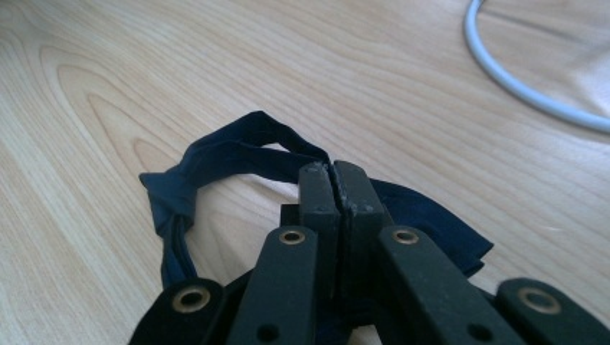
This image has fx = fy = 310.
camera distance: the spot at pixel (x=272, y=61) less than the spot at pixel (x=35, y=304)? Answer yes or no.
No.
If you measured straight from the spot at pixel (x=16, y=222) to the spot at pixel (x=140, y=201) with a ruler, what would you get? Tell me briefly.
Roughly 5.3 centimetres in a straight line.
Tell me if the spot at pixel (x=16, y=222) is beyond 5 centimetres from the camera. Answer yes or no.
Yes.
